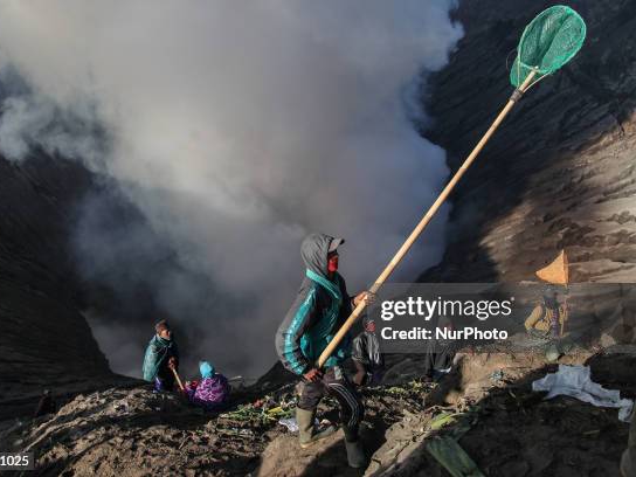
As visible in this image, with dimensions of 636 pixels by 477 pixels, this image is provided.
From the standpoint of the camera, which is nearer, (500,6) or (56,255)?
(56,255)

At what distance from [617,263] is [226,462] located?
45.2 ft

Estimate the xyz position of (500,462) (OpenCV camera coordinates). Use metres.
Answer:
(1.13, 1.38, 3.03)

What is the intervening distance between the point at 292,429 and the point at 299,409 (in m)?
0.98

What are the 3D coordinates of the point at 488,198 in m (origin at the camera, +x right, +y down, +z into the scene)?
(7.89, -1.87, 22.79)

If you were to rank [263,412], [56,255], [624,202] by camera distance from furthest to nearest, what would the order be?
[56,255] > [624,202] > [263,412]

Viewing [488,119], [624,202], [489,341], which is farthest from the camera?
[488,119]

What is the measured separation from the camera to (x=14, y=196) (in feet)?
63.5

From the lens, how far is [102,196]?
25908 mm

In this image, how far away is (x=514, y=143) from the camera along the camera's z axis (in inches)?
961

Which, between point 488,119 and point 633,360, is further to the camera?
point 488,119

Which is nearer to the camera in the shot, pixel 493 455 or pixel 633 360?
pixel 493 455

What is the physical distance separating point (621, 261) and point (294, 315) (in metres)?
14.1

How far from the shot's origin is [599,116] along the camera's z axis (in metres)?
21.4

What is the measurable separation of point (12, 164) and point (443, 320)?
2124 cm

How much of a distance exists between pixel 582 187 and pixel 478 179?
20.4 ft

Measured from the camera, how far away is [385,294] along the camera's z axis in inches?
760

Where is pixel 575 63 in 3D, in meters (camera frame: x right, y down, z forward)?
(12.78, -8.67, 24.50)

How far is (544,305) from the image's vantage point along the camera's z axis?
33.5ft

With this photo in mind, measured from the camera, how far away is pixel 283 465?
151 inches

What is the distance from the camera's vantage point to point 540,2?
31.0 m

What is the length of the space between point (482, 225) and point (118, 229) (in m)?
17.9

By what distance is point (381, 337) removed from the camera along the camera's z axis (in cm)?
1599
